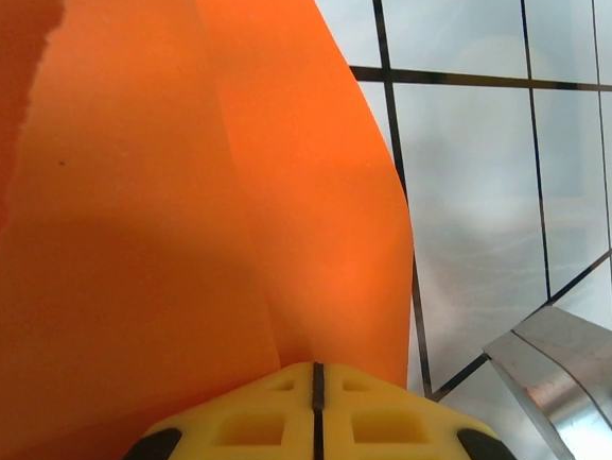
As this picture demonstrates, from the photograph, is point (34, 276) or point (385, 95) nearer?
point (34, 276)

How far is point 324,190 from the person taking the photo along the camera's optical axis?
101mm

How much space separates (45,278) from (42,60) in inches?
1.32

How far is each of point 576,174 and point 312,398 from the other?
0.697 feet

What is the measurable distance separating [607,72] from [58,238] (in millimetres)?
311

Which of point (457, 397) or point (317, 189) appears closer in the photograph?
point (317, 189)

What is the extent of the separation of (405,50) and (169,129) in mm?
81

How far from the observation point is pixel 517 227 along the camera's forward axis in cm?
17.1

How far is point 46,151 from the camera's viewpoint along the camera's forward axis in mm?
65

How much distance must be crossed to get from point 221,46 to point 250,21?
1.0 centimetres

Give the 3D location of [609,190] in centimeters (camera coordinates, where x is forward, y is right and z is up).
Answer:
(25.7, 19.0, 2.5)

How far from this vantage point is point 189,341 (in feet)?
0.259

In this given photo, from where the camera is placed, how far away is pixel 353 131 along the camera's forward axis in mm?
108

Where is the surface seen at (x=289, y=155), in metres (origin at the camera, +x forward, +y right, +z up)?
(0.095, -0.004, 0.017)

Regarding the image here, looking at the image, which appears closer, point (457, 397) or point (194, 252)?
point (194, 252)

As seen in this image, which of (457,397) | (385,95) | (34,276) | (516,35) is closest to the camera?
(34,276)

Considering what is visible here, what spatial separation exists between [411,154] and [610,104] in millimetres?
217

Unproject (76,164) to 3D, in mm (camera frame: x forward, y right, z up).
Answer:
(67, -37, 11)

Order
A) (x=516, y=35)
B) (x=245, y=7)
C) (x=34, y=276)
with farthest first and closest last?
(x=516, y=35), (x=245, y=7), (x=34, y=276)

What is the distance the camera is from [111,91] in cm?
7.0

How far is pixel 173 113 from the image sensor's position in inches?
3.01

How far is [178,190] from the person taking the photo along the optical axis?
77mm

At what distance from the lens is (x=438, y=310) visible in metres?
0.134
